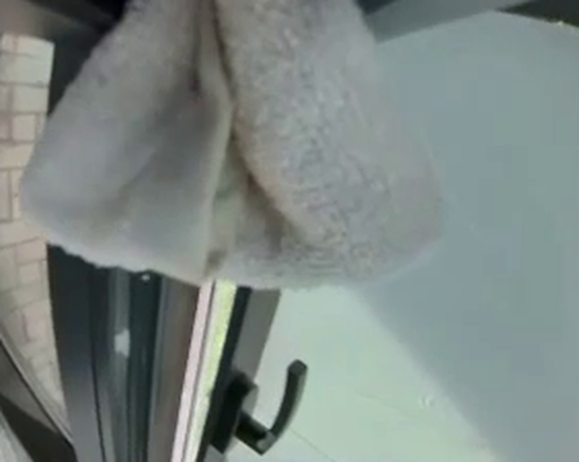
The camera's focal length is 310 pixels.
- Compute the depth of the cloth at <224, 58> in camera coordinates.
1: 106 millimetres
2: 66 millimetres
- 2
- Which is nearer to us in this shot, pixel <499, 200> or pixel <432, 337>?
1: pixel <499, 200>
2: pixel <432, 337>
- 1
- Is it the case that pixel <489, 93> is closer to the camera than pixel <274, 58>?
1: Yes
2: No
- 2
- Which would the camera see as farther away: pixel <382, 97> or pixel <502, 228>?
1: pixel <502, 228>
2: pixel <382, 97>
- 1
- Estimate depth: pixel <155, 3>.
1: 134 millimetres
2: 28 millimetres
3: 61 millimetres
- 3
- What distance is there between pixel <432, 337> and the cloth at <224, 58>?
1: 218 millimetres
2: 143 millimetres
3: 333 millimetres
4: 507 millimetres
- 1
